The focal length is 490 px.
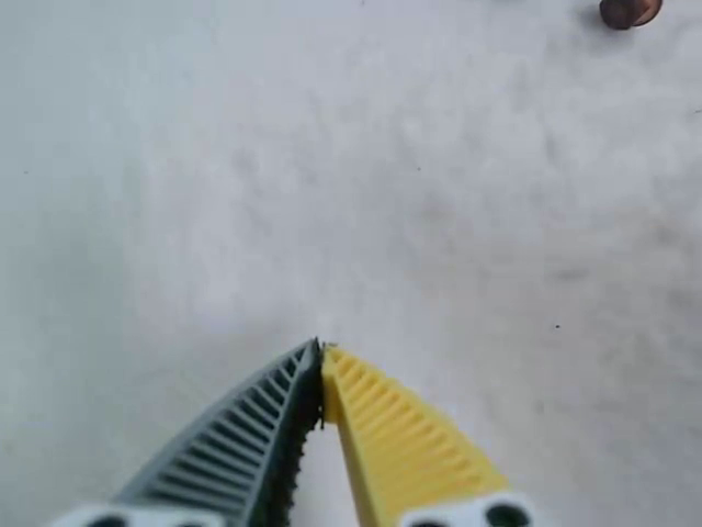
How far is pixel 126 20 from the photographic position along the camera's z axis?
0.21m

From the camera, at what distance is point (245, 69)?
0.19 meters

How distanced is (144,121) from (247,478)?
15.4cm

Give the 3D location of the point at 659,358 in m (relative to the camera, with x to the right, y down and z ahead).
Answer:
(0.087, 0.026, 0.140)

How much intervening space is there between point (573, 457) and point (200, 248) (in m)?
0.13

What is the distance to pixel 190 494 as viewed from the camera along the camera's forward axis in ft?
0.26

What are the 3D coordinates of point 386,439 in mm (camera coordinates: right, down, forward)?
(6, 33, 95)

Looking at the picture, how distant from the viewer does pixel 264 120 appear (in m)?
0.18

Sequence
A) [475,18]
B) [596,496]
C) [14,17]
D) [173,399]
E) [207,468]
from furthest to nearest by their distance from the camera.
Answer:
[14,17] → [475,18] → [173,399] → [596,496] → [207,468]

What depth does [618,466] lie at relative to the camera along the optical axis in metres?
0.13

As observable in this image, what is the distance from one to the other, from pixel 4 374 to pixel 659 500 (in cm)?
20.1

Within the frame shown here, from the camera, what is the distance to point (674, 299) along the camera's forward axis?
5.67 inches

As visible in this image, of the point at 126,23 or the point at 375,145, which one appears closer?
the point at 375,145

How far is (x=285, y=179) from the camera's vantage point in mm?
174

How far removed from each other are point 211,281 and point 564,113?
131 mm

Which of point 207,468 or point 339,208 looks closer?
point 207,468

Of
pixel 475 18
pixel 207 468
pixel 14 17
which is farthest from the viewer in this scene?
pixel 14 17

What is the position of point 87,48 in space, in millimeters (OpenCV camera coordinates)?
(-110, -89, 205)

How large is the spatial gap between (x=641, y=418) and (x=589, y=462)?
0.02 m

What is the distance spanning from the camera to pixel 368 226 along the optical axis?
0.17 metres

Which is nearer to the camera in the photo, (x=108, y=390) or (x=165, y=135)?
(x=108, y=390)

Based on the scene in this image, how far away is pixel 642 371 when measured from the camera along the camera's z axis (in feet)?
0.46

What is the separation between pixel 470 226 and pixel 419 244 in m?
0.02
